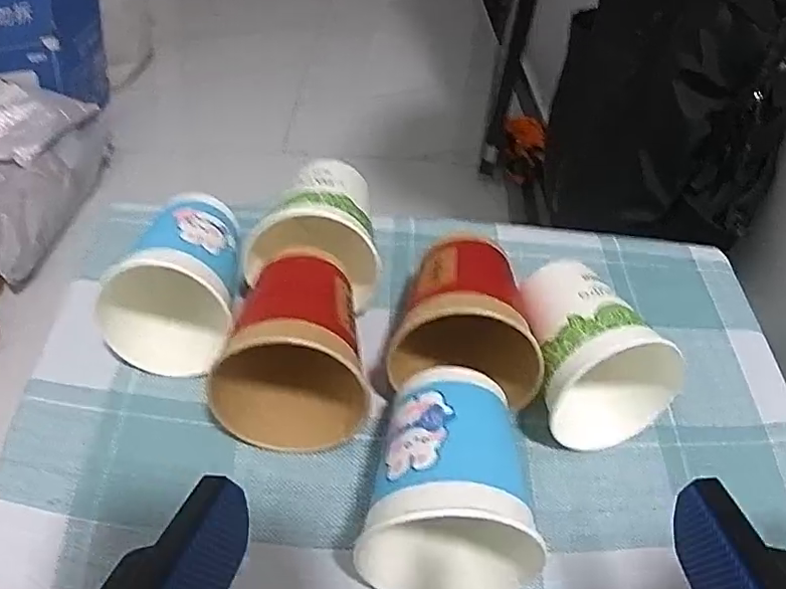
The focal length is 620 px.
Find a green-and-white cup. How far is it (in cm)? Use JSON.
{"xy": [601, 353], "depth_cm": 25.9}
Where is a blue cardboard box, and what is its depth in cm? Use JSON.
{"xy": [28, 31], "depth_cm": 83.8}
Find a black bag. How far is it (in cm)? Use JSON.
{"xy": [702, 46], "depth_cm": 40.9}
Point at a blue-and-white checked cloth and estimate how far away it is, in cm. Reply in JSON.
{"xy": [641, 287], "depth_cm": 39.2}
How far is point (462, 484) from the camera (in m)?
0.205
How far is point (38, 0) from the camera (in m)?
0.806
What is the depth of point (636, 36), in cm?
49.2
